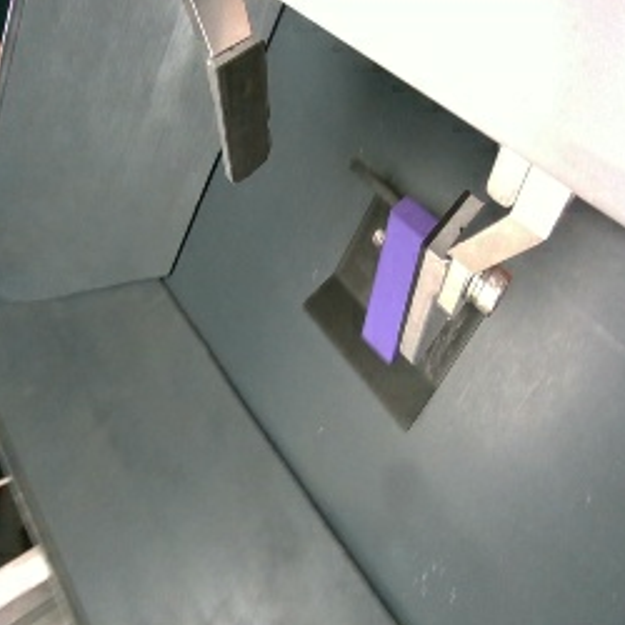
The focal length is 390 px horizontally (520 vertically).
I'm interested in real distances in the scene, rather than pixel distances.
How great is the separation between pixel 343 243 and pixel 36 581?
1.296ft

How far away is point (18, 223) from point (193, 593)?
354 millimetres

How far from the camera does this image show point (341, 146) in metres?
0.365

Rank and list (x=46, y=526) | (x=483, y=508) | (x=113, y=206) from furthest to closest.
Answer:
1. (x=113, y=206)
2. (x=46, y=526)
3. (x=483, y=508)

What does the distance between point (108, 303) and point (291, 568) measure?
1.017 ft

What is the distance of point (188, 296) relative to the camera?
46.4cm

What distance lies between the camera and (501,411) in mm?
310

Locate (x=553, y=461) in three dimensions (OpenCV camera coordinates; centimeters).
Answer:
(18.2, 8.4, 29.5)

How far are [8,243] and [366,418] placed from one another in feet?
1.386

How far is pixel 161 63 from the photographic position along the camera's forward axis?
38.4 centimetres

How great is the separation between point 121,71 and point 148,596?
0.377 m

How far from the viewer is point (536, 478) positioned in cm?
30.0

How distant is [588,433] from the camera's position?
0.932 ft

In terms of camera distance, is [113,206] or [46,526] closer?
[46,526]

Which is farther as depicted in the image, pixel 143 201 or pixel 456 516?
pixel 143 201

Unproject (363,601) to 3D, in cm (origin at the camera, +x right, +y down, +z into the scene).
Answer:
(4.6, 19.7, 35.3)

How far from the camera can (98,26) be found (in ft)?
1.203

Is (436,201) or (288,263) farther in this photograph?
(288,263)

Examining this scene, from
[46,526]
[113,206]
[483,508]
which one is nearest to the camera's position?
[483,508]

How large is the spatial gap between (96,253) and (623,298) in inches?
19.81

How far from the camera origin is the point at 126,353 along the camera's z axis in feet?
1.437

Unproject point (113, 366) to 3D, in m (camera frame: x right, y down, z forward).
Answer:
(-0.223, 0.045, 0.431)

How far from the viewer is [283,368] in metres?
0.405
